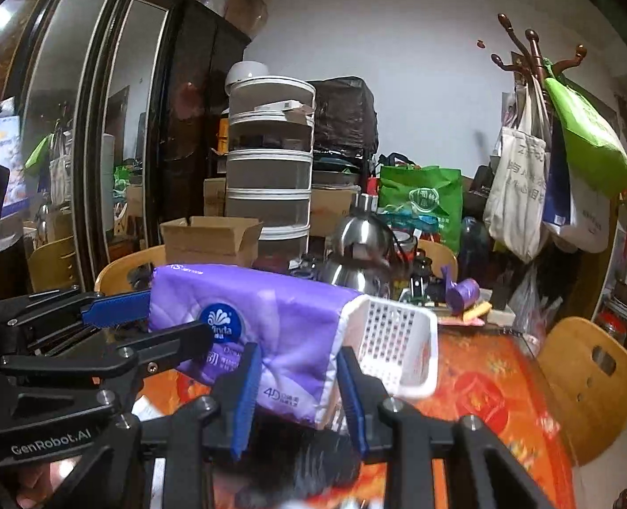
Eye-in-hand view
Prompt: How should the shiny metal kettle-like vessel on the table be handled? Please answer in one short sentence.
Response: It should be lifted by its handle and kept upright, in case it contains hot liquid.

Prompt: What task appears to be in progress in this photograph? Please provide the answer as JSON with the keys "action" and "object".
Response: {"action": "handling with a gripper", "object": "purple plastic-wrapped pack"}

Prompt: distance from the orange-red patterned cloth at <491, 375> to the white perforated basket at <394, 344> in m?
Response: 0.227m.

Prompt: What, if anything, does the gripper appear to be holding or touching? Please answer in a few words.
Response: A purple plastic-wrapped pack

